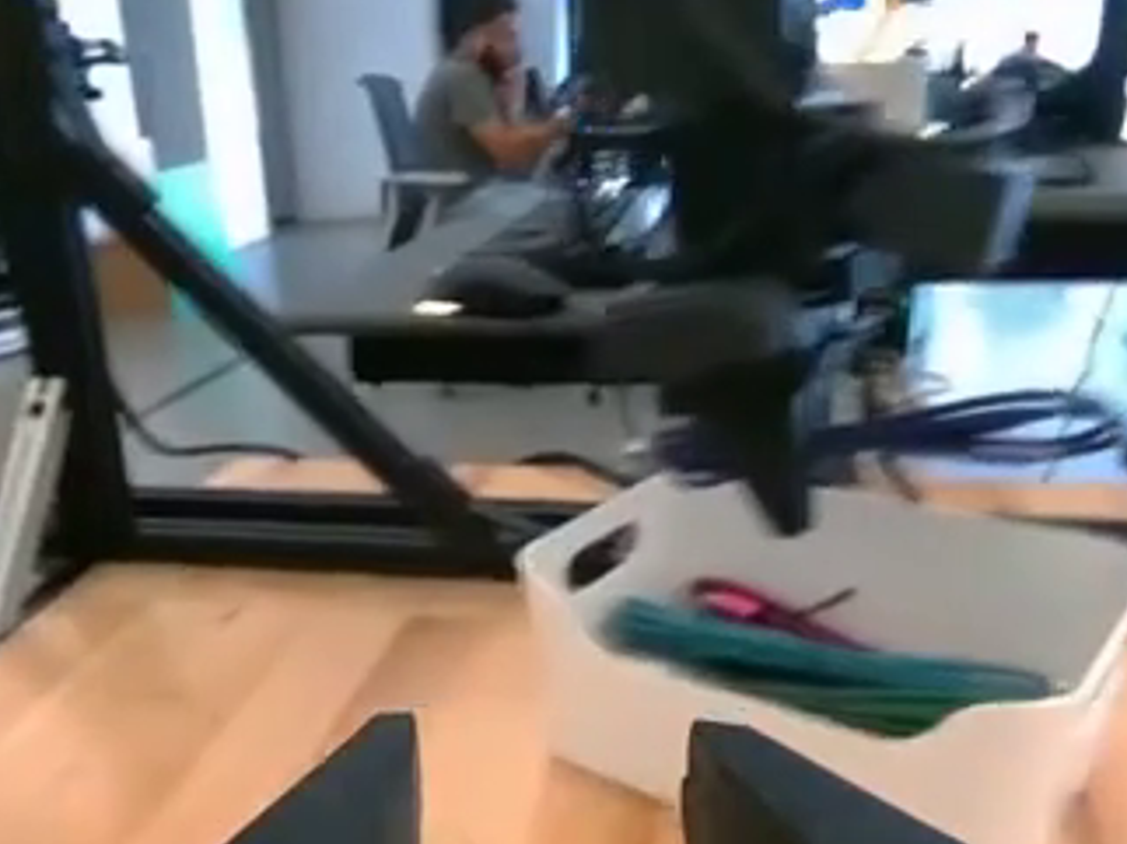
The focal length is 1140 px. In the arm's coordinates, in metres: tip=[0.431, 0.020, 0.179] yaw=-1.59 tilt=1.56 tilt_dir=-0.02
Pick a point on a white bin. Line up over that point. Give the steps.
White bin: pixel (992, 590)
Where the gripper would land: below the image
Offset right in the image ≈ 0.191 m
Offset up in the image ≈ 0.307 m
Image right, in the arm's axes = (cos(yaw), sin(yaw)) = (cos(-1.59), sin(-1.59)) = (-0.019, -1.000)
Image up, in the arm's axes = (-sin(yaw), cos(yaw)) = (1.000, -0.019)
Move = offset right * image right + offset up * image up = 0.191 * (-0.019, -1.000) + 0.307 * (1.000, -0.019) = (0.303, -0.197) m
Target = tip + move = (0.431, 0.020) + (0.303, -0.197) = (0.734, -0.177) m
Length of the move = sqrt(0.303^2 + (-0.197)^2) = 0.361 m
Lined up already (within 0.02 m)? 0.361 >= 0.02, so no
